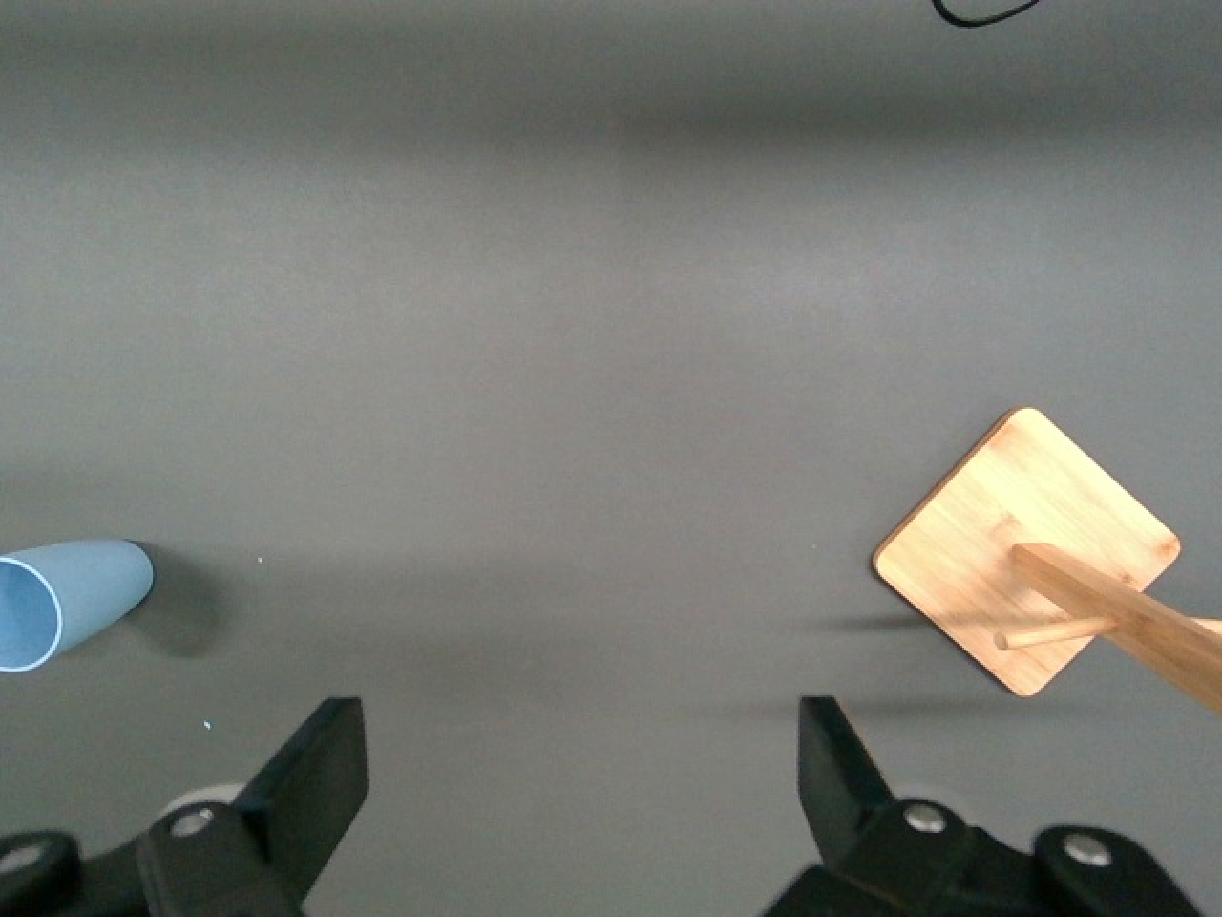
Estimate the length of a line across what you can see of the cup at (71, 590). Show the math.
Physical size ~ 7.5 cm
Endpoints: (64, 542), (80, 642)
Apparent size = sqrt((80 - 64)**2 + (642 - 542)**2) = 101 px
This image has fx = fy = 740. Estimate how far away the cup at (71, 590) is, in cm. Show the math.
Depth = focal length * physical size / apparent size = 740 * 7.5 / 101 = 55.0 cm
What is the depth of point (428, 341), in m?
0.554
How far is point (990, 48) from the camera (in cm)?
50.1
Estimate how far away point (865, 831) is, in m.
0.107
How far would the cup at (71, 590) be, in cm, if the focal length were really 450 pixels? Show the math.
Depth = focal length * physical size / apparent size = 450 * 7.5 / 101 = 33.4 cm
